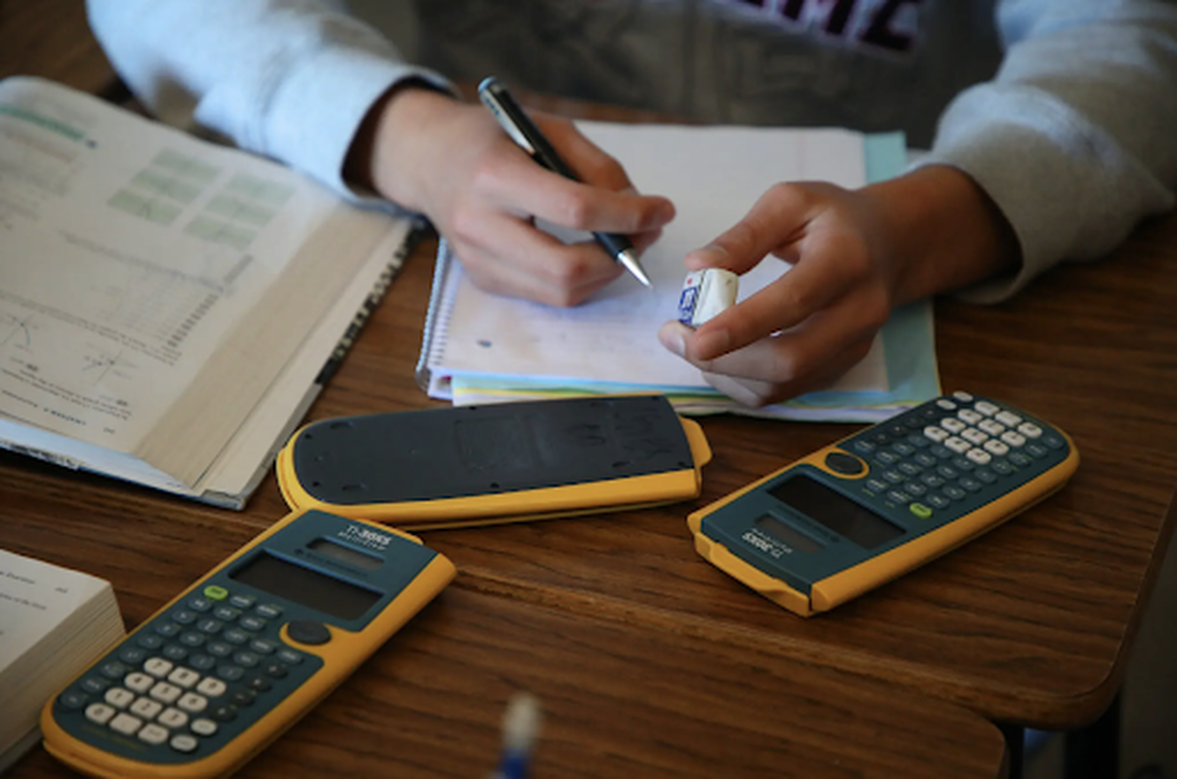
The black pen at (550, 162) is how far from the gray calculator slide cover at (490, 451) (centimetres)? A rough figure will do.
~18 cm
Can you tell how far the black pen at (550, 162) is from the camera (centimetres)? A rough figure will do.
~84 cm
Tell me the distance from the viewpoint to the gray calculator slide cover at (490, 451). Measure in centimetres. A rough figure will do.
~73 cm
Distance from pixel (306, 607) to the yellow scientific calculator at (886, 499) (centimetres)? A rough figure will do.
~24 cm
What distance is the yellow scientific calculator at (886, 499) from the camera at (centimetres)? A rough figure will do.
~70 cm
Using depth, how far is pixel (81, 486) from pixel (398, 616) (centimetres)? A rough figure will do.
~17 cm
